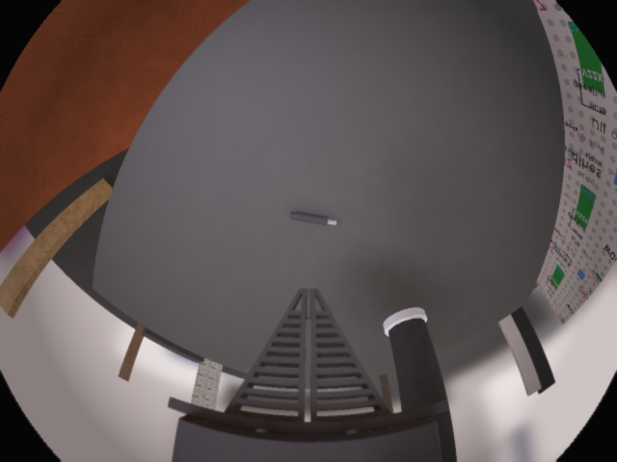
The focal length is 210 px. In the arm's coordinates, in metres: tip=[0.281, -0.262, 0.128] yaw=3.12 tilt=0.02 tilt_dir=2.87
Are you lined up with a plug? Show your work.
Plug: at (311, 218)
Where the gripper would land: (307, 203)
Error right in the image ≈ 0.004 m
Error up in the image ≈ -0.013 m
Image right, in the arm's axes = (cos(yaw), sin(yaw)) = (cos(3.12), sin(3.12)) = (-1.000, 0.022)
Image up, in the arm's axes = (-sin(yaw), cos(yaw)) = (-0.022, -1.000)
Move = error right * image right + error up * image up = 0.004 * (-1.000, 0.022) + (-0.013) * (-0.022, -1.000) = (-0.004, 0.013) m
New position = tip + move = (0.281, -0.262) + (-0.004, 0.013) = (0.277, -0.249) m
Length of the move = sqrt((-0.004)^2 + 0.013^2) = 0.014 m
Lined up (within 0.02 m)? 0.014 < 0.02, so yes
